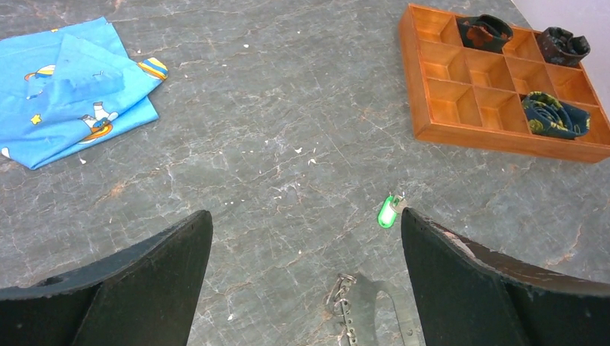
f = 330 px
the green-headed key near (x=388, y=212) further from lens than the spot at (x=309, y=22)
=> no
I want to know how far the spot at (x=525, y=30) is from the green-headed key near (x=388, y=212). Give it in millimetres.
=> 482
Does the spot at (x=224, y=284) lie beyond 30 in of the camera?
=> no
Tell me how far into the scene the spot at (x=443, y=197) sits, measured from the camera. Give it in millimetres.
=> 469
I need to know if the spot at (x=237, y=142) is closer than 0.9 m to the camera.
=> yes
